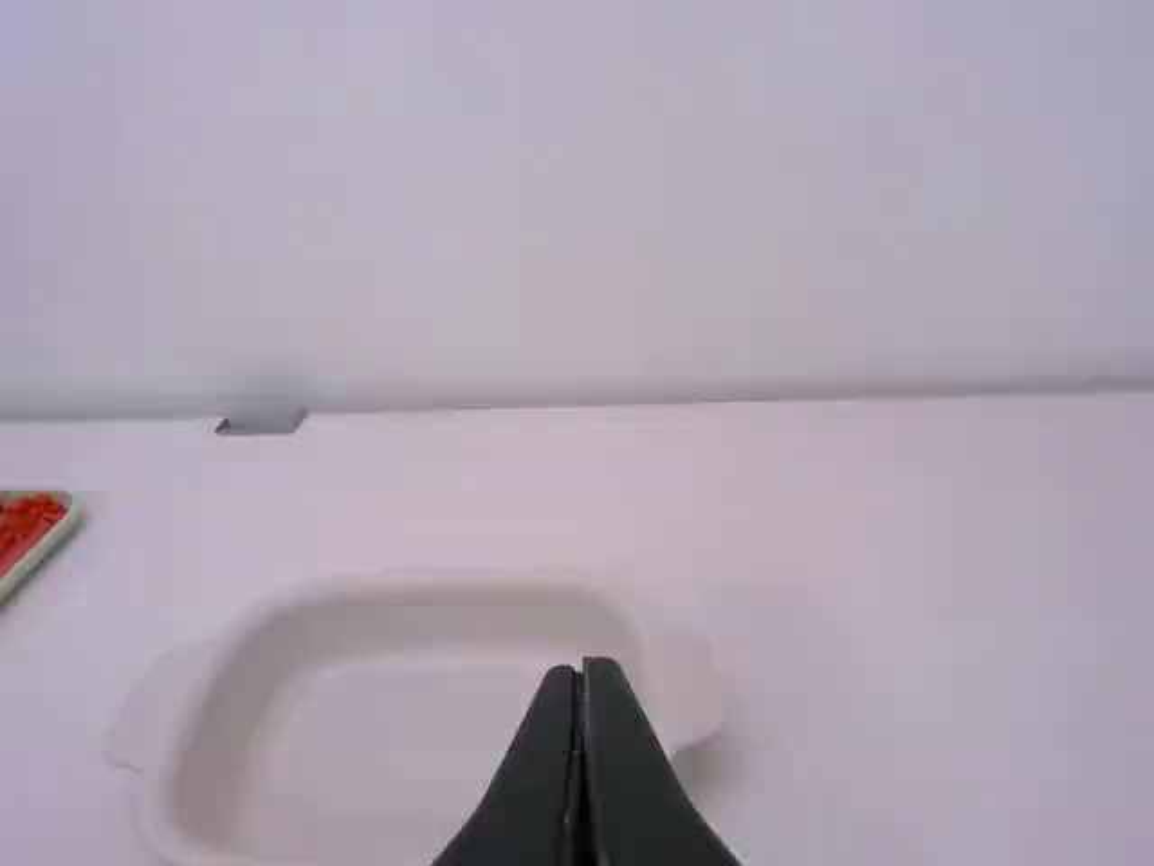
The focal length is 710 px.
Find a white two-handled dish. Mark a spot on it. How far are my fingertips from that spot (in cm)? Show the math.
Where the fingertips would meet: pixel (584, 700), depth: about 9.5 cm
White two-handled dish: pixel (338, 731), depth: about 31.3 cm
Ahead = object depth - fingertip depth = 31.3 - 9.5 = 21.8 cm
Right of the fingertips: about -10.8 cm
Down from the fingertips: about 9.4 cm
Distance = sqrt(ahead^2 + right^2 + down^2) = sqrt(21.8^2 + (-10.8)^2 + 9.4^2) = 26.1 cm
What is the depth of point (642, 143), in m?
0.509
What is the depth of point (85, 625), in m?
0.375
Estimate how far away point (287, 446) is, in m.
0.532
